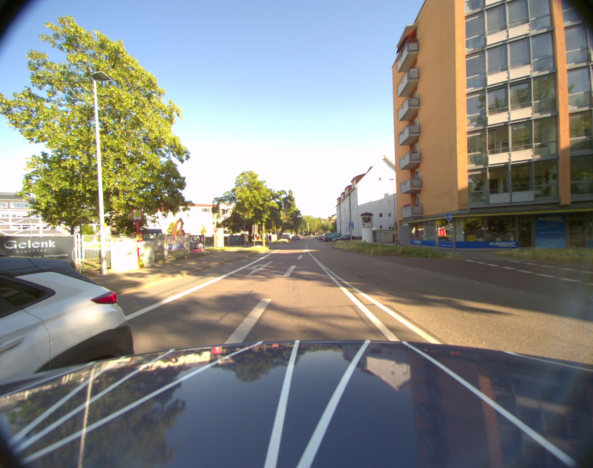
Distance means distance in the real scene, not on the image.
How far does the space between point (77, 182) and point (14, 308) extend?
1393 centimetres

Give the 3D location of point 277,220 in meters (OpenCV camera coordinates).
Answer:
(-4.01, -3.16, 41.94)

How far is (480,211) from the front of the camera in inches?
589

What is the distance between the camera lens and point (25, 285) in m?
1.52

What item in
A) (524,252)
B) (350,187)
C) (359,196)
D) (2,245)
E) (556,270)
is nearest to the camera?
(2,245)

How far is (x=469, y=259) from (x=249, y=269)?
12758 millimetres

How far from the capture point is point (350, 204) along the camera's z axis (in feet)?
188

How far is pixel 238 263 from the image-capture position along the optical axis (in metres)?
14.0

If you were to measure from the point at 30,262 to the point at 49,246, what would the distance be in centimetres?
73

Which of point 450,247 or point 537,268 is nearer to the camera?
point 537,268

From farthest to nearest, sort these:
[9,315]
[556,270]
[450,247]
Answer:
1. [450,247]
2. [556,270]
3. [9,315]

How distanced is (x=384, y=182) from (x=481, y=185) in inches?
1266

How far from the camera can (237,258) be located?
53.9ft

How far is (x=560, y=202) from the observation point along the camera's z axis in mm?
13169

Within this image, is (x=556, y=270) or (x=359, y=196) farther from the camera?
(x=359, y=196)

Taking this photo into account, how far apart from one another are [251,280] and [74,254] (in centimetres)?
711

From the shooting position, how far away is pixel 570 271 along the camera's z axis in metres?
8.46

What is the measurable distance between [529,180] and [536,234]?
3.92 metres

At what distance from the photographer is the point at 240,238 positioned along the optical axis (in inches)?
1517

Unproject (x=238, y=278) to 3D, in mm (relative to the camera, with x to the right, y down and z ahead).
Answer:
(-2520, 1787, 8800)

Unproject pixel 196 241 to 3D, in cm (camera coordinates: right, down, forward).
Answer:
(-836, 46, 1723)

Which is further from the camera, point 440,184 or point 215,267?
point 440,184

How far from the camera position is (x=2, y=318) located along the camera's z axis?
1.25 m
